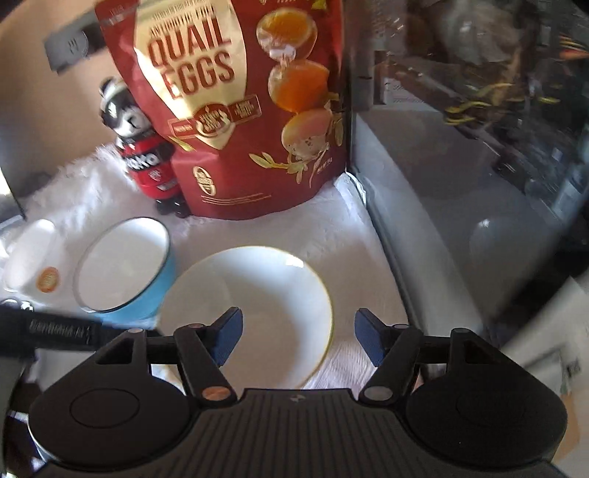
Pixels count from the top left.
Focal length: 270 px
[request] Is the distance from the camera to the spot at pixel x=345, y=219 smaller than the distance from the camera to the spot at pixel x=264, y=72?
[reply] No
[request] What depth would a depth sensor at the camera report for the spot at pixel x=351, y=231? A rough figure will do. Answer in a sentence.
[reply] The distance from the camera to the spot at pixel x=351, y=231 comes out to 33 centimetres.
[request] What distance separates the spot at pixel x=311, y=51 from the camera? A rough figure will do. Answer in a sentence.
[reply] The camera sees the spot at pixel x=311, y=51 at a depth of 27 centimetres.
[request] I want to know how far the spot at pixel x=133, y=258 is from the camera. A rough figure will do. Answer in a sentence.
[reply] The range from the camera to the spot at pixel x=133, y=258 is 31 centimetres.
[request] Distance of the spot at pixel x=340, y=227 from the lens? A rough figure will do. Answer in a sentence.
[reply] Seen from the camera, the spot at pixel x=340, y=227 lies at a depth of 35 centimetres.
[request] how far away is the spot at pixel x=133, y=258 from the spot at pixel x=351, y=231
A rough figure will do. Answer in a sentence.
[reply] The straight-line distance between the spot at pixel x=351, y=231 and the spot at pixel x=133, y=258 is 28 centimetres.
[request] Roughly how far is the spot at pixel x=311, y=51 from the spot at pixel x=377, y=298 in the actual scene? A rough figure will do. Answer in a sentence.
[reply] Measured in 3D, the distance from the spot at pixel x=311, y=51 to the spot at pixel x=377, y=298 is 29 centimetres.
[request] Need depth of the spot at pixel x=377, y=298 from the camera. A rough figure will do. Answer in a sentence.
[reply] The spot at pixel x=377, y=298 sits 26 centimetres from the camera.
